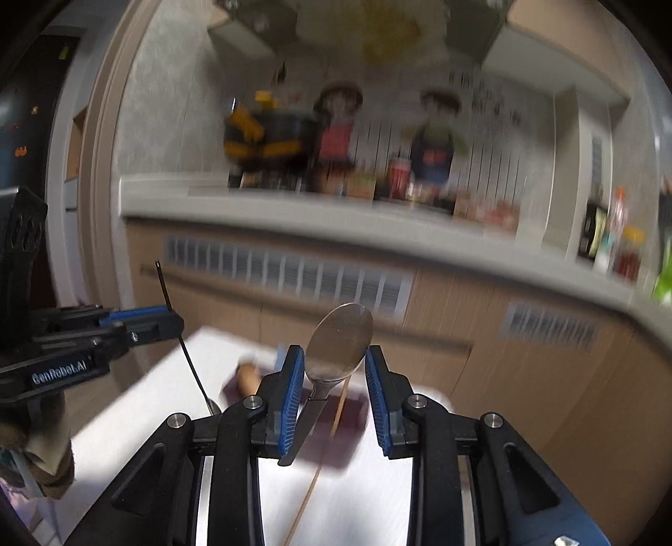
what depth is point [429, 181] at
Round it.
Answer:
86cm
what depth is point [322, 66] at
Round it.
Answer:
79cm
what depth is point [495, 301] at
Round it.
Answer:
40cm
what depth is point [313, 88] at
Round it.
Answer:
83cm
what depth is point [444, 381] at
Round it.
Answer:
47cm
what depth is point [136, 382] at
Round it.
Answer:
67cm
